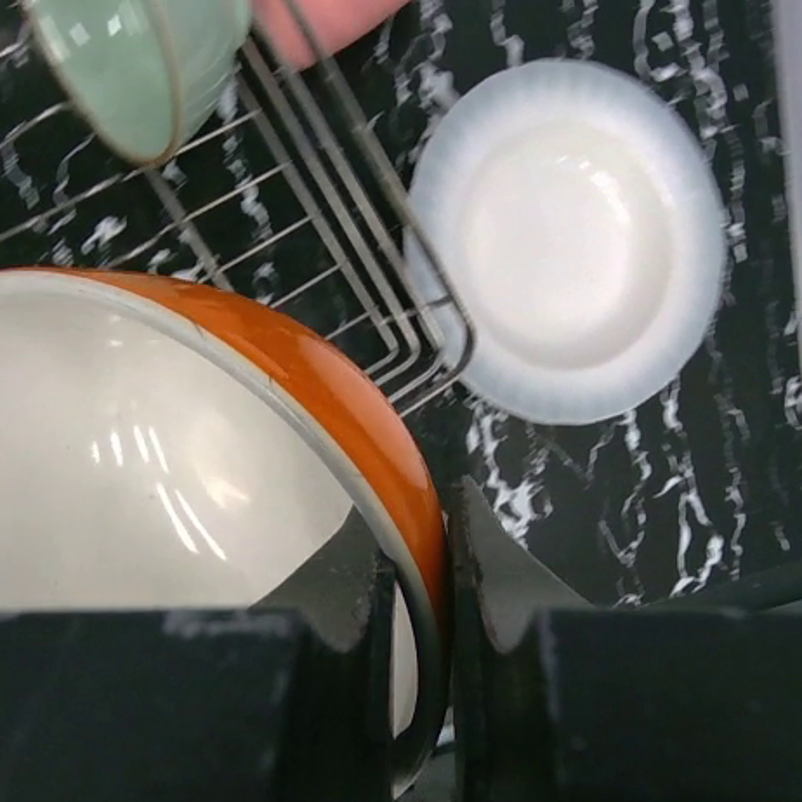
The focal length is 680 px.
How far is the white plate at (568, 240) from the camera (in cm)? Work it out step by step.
Physical span ≈ 20.9 cm
Opposite edges: (526, 65), (625, 410)
Span in the image = √((625 − 526)² + (410 − 65)²) = 359 px
Distance from the camera = focal length × physical span / span in the image = 680 × 20.9 / 359 = 39.6 cm
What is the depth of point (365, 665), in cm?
6.5
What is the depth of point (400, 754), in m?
0.12
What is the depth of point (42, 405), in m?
0.15
